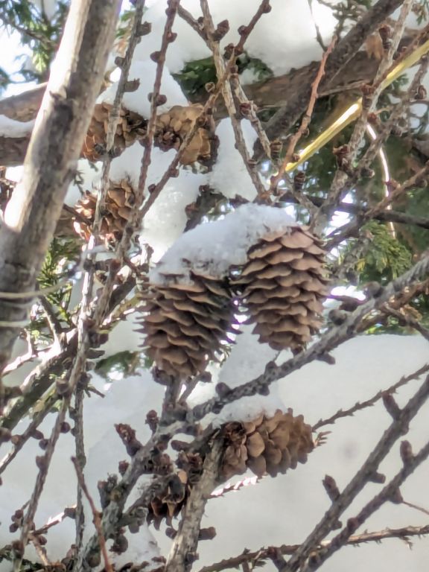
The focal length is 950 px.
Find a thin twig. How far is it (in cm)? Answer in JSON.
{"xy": [304, 119], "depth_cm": 25.6}
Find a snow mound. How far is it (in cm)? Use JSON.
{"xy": [220, 242], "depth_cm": 22.8}
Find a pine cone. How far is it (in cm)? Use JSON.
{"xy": [284, 288], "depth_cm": 22.3}
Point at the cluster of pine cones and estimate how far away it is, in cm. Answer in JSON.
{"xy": [218, 303], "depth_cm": 22.4}
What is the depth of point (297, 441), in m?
0.25
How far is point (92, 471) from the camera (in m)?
0.28
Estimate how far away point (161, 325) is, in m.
0.22
